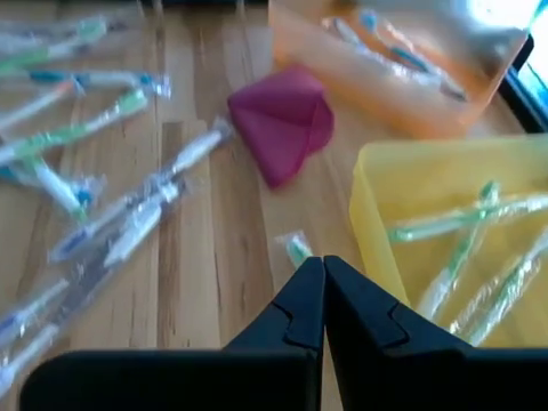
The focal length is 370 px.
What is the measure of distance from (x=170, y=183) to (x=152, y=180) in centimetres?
1.6

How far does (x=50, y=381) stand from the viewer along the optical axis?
0.117 feet

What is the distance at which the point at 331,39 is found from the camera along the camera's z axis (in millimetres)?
376

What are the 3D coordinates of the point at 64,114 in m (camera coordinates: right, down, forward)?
(-0.205, -0.089, 0.370)

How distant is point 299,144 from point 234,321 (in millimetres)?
177

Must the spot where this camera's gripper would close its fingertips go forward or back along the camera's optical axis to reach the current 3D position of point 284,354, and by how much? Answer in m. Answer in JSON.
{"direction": "back", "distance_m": 0.074}

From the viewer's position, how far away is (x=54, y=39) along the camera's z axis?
1.379 feet

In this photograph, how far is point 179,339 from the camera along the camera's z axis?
265 millimetres

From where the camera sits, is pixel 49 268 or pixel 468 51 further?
pixel 468 51

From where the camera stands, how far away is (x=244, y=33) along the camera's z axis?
47.2 cm

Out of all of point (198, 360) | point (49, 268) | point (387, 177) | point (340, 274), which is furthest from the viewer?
point (387, 177)

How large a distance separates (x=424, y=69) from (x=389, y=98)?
0.098m

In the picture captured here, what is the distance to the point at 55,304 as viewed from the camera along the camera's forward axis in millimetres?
270

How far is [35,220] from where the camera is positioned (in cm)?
30.7

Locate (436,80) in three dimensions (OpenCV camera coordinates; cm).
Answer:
(19.3, -14.8, 42.5)

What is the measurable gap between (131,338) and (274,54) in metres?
0.340

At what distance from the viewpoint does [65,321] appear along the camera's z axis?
0.867 ft

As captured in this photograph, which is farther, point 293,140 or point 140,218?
point 293,140

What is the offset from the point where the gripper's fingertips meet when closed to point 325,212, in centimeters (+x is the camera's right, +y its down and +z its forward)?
(3.1, -1.2, 22.3)

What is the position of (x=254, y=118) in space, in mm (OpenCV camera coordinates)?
(-20, -88, 374)

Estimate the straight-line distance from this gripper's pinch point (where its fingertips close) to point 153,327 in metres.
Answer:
0.201

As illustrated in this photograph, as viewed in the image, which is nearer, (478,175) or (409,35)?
(478,175)

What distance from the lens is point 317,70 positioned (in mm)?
414

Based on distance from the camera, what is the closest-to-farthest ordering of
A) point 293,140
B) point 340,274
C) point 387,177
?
1. point 340,274
2. point 387,177
3. point 293,140

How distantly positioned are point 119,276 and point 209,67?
26.0 centimetres

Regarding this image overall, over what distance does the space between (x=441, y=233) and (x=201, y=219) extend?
0.694 feet

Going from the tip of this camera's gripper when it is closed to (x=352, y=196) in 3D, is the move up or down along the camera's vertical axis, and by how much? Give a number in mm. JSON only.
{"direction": "up", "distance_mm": 26}
